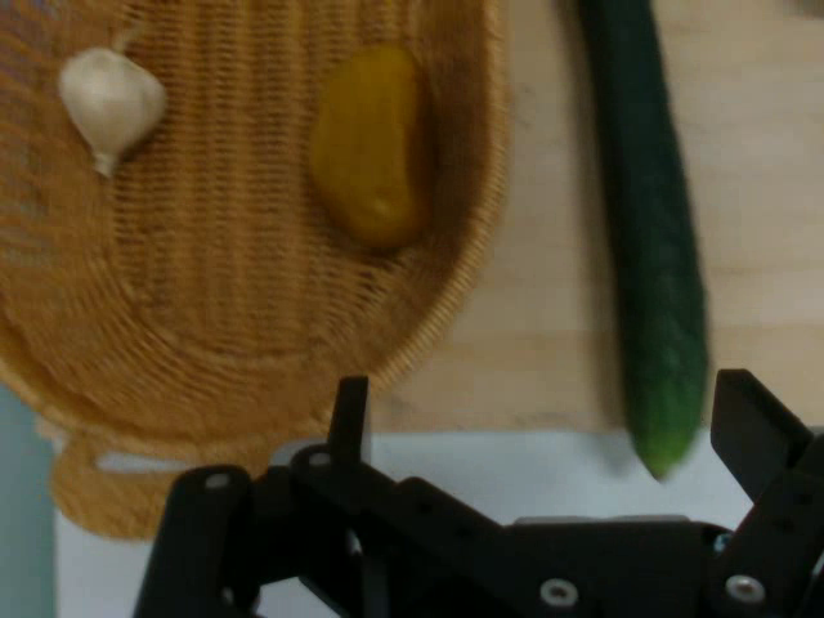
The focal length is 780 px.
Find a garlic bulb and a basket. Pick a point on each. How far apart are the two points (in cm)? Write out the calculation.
Garlic bulb: pixel (110, 99), depth ~ 38.0 cm
Basket: pixel (232, 348), depth ~ 38.6 cm
Difference in the image plane ~ 13.4 cm
Depth difference = 38.6 - 38.0 = 0.6 cm
Distance = sqrt(difference in the image plane**2 + depth difference**2) = sqrt(13.4**2 + 0.6**2) = 13.4 cm
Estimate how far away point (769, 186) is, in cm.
36.0
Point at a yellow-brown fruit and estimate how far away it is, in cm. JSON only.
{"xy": [370, 144], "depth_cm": 34.5}
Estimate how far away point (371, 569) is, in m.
0.117
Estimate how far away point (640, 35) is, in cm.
35.9
